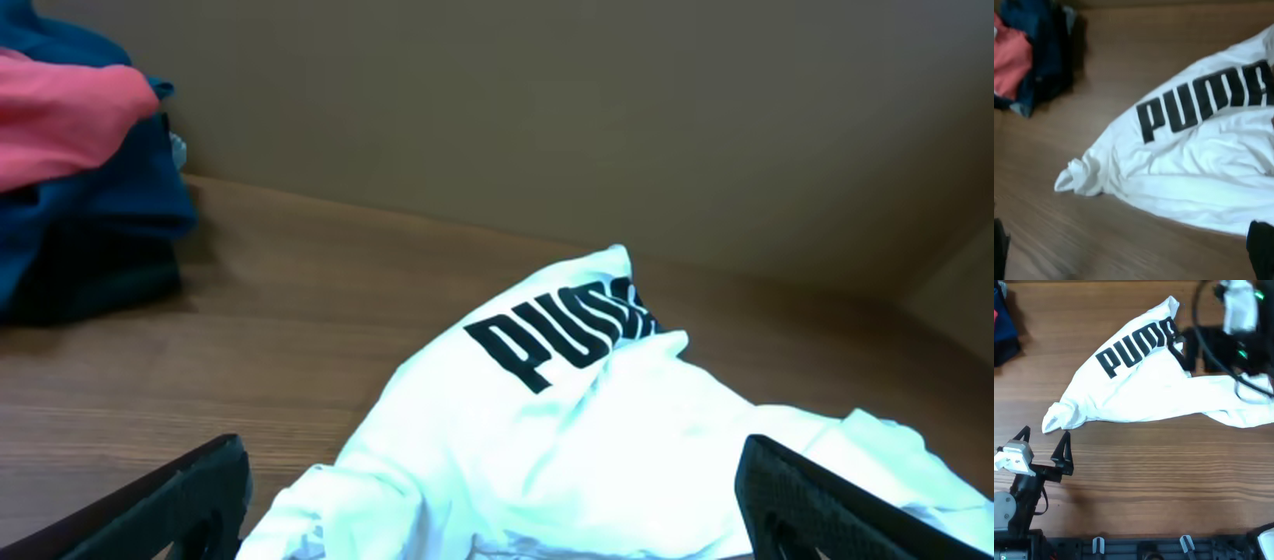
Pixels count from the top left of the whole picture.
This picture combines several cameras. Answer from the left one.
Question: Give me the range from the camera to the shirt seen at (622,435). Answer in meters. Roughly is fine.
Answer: 0.37m

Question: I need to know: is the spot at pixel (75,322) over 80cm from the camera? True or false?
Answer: false

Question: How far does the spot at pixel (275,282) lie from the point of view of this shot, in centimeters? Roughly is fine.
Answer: 42cm

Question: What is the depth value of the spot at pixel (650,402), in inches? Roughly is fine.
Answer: 16in

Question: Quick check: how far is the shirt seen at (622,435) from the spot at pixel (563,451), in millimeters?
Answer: 55mm

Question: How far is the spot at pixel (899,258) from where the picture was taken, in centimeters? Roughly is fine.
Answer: 83cm

